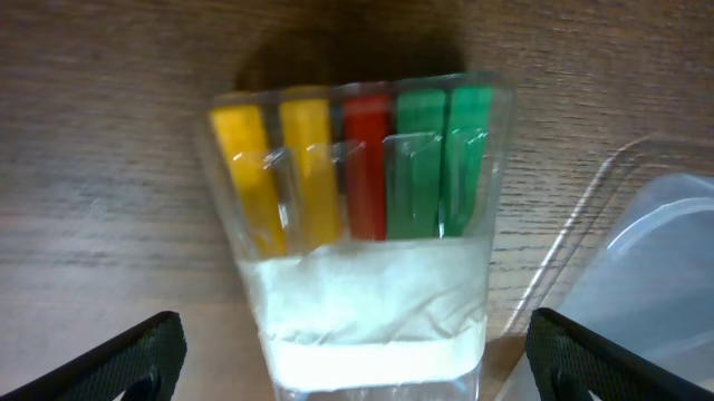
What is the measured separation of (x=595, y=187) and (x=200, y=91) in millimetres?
124

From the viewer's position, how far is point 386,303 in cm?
9.2

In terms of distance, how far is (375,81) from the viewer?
0.315 ft

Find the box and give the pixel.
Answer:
(357, 224)

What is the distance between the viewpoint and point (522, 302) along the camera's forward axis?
143 millimetres

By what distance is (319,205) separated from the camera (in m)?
0.083

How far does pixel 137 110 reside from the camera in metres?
0.096

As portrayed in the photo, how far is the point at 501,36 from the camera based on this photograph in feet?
0.303

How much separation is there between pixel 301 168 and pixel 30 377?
0.525 ft

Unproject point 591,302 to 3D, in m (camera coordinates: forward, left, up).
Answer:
(0.146, -0.095, -0.041)

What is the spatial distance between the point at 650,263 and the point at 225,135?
15.6 centimetres

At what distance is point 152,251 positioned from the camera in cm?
11.9

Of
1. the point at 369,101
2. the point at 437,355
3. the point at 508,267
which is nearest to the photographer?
the point at 369,101

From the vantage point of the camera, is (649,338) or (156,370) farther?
(649,338)

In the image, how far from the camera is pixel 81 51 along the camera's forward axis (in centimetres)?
8.8

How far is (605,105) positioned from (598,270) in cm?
6.6

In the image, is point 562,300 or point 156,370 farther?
point 562,300

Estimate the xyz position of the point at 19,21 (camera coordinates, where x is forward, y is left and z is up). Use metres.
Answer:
(0.084, 0.079, 0.042)
